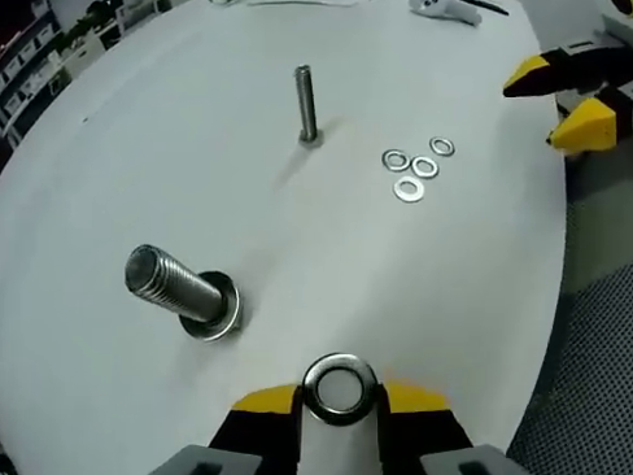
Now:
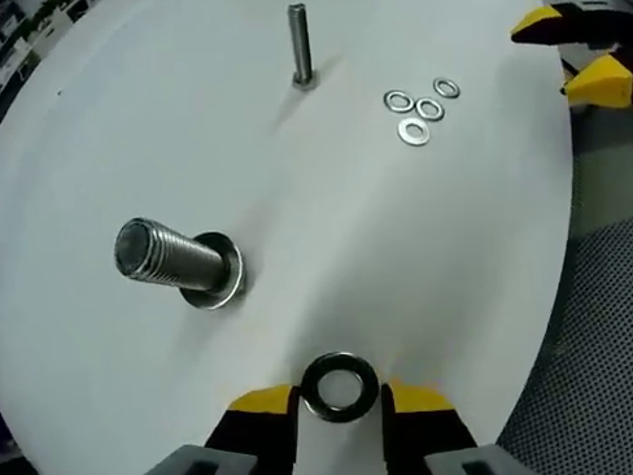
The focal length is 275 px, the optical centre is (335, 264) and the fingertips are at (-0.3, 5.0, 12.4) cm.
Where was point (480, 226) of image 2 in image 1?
[471, 277]
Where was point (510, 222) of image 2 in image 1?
[502, 271]
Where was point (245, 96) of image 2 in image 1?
[255, 150]
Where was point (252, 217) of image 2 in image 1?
[251, 263]
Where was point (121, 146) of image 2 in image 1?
[139, 179]
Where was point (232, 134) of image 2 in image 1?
[241, 184]
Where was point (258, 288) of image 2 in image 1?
[253, 326]
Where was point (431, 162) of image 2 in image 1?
[424, 218]
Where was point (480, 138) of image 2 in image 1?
[473, 193]
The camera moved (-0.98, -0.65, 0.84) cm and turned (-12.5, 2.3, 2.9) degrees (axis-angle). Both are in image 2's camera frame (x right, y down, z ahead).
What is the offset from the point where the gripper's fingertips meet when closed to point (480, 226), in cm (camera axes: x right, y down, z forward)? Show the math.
Match in image 1: (471, 277)
Lens distortion: too large to triangulate
Estimated depth ≈ 13.5 cm
Right of the camera ≈ 8.0 cm
Down from the camera ≈ -2.1 cm
Offset = (right, down, depth) - fingertips = (8.0, -2.1, 13.5) - (-0.3, 5.0, 12.4) = (8.3, -7.1, 1.1) cm
Between the fingers? no
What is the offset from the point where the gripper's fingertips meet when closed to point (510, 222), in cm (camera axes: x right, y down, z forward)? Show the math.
Match in image 1: (502, 271)
Lens distortion: too large to triangulate
Estimated depth ≈ 13.5 cm
Right of the camera ≈ 10.2 cm
Down from the camera ≈ -2.4 cm
Offset = (right, down, depth) - fingertips = (10.2, -2.4, 13.5) - (-0.3, 5.0, 12.4) = (10.5, -7.4, 1.1) cm
Between the fingers? no
